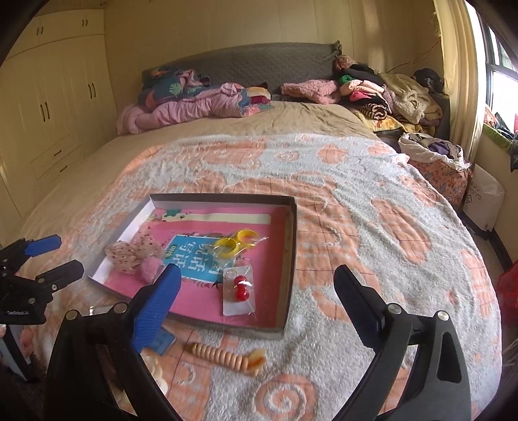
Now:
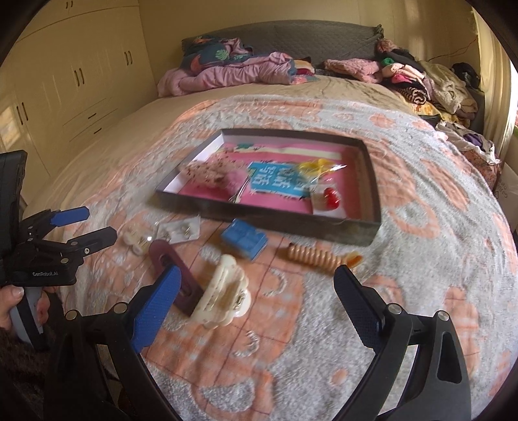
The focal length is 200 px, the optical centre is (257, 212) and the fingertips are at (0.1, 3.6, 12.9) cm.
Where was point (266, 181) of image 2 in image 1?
[183, 263]
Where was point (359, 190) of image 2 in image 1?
[282, 267]
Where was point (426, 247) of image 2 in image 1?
[356, 334]
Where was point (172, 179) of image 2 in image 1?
[103, 260]
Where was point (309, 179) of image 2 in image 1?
[222, 263]
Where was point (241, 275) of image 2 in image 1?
[152, 370]
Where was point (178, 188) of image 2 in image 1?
[108, 271]
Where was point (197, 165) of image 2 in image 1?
[121, 247]
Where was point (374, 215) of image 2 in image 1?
[285, 311]
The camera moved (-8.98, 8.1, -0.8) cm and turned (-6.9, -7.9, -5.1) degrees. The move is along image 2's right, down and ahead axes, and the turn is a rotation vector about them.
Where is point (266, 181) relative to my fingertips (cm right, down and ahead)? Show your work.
Match in image 1: (183, 263)
Lens distortion: too large to triangulate
Estimated depth ≈ 30.4 cm
Right of the camera ≈ 1.5 cm
Down from the camera ≈ -4.8 cm
From the fingertips = (right, down, depth) − fingertips = (1.5, -4.8, 30.4) − (0.1, 3.6, 12.9) = (1.4, -8.4, 17.5) cm
Between the fingers? no
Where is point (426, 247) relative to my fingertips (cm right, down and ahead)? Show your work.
Match in image 1: (356, 334)
Lens distortion: too large to triangulate
Estimated depth ≈ 18.0 cm
Right of the camera ≈ 21.4 cm
Down from the camera ≈ 4.4 cm
From the fingertips = (right, down, depth) − fingertips = (21.4, 4.4, 18.0) − (0.1, 3.6, 12.9) = (21.3, 0.8, 5.1) cm
Between the fingers? no
